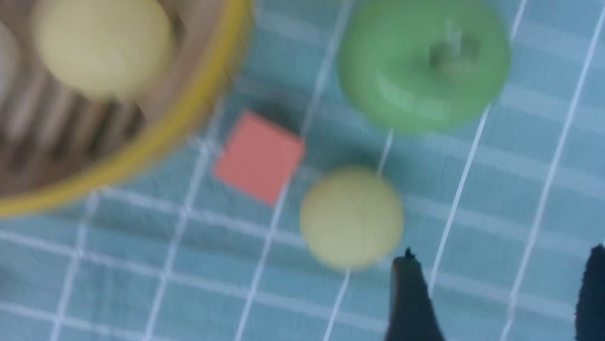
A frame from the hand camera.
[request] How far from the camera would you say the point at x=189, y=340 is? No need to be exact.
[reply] about 29 cm
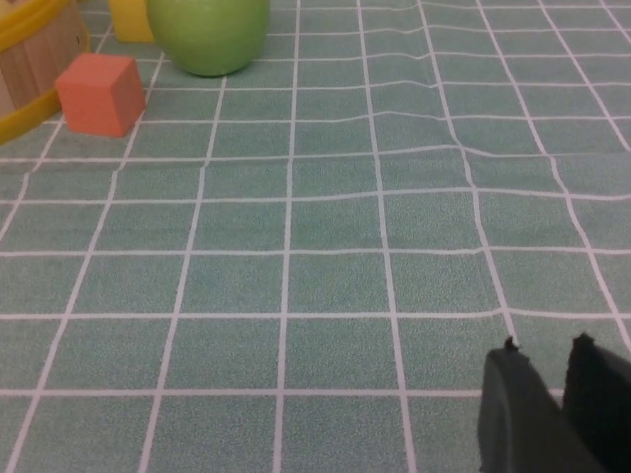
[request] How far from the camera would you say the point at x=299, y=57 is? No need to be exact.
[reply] about 46 cm
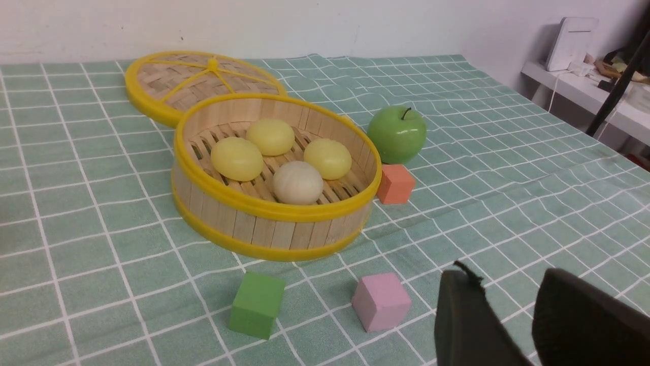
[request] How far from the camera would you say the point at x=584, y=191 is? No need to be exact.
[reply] about 72 cm
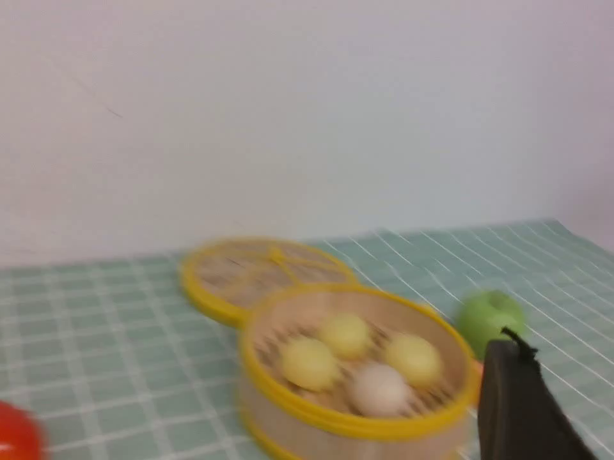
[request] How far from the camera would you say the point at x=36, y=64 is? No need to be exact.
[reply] about 64 cm
